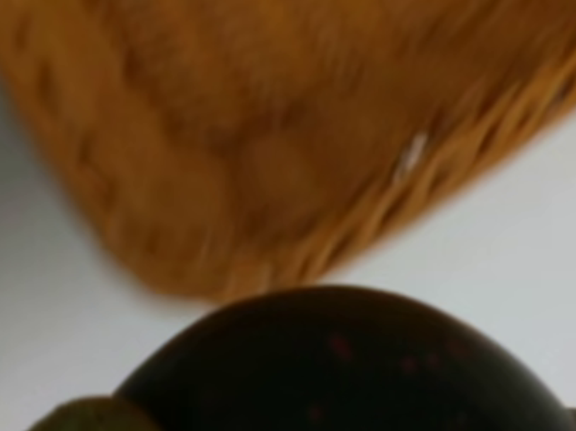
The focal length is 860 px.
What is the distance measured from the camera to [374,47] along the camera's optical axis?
230 millimetres

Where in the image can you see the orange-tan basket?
(235, 71)

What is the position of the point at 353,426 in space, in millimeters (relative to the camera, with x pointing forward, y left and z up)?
(82, -6, -20)

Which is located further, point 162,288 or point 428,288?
point 428,288

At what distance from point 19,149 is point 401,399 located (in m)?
0.170

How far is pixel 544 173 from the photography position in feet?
0.905

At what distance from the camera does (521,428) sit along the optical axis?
0.273ft

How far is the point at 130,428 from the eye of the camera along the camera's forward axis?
8.3 centimetres

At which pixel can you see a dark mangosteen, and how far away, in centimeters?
(385, 417), 8.2 centimeters

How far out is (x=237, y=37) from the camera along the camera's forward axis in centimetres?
22.0

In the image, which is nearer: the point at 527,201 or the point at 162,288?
the point at 162,288

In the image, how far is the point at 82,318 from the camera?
23.7cm

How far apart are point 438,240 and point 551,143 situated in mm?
50

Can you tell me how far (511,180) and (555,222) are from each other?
0.021m

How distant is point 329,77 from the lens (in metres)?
0.226

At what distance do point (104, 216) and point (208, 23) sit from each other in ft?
0.209

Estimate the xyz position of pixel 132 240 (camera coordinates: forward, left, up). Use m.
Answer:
(0.181, 0.033, -0.005)

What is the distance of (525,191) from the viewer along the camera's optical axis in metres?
0.274
